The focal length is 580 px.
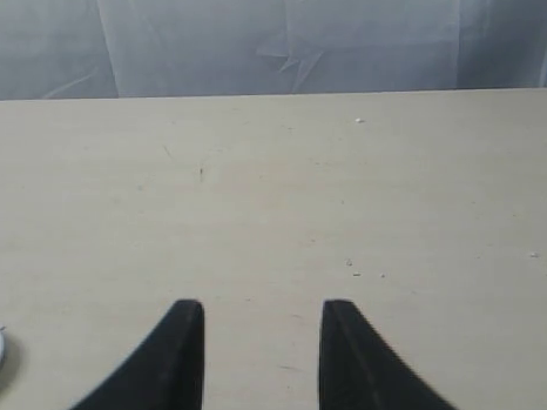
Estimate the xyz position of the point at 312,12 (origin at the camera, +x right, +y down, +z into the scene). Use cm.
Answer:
(4.7, -23.1, 68.9)

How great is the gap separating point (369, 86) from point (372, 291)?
413mm

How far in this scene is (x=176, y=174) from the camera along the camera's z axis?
1.728 ft

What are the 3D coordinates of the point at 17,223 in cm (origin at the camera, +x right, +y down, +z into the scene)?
(-20.8, 1.5, 47.0)

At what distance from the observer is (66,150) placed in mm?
570

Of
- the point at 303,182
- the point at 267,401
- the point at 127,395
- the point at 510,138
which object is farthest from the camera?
the point at 510,138

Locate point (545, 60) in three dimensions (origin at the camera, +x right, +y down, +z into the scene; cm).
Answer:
(33.0, -17.6, 70.8)

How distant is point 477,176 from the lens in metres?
0.51

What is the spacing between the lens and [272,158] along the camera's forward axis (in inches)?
21.46

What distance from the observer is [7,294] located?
39.9 cm

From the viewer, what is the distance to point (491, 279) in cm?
39.8

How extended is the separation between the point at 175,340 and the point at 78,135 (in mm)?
544

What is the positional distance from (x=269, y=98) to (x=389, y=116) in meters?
0.14

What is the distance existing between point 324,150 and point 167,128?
0.17m

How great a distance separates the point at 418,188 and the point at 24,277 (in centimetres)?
31.8

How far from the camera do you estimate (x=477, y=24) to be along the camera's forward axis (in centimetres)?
68.6

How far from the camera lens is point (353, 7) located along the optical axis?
682 millimetres

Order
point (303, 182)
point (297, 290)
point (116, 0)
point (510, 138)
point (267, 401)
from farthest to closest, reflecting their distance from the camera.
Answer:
point (116, 0) → point (510, 138) → point (303, 182) → point (297, 290) → point (267, 401)

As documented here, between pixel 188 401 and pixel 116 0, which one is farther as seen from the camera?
pixel 116 0

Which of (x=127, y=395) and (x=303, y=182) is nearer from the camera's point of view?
(x=127, y=395)

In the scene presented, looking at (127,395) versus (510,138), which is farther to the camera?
(510,138)

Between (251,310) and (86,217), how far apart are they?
178mm

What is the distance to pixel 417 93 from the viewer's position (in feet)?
2.16
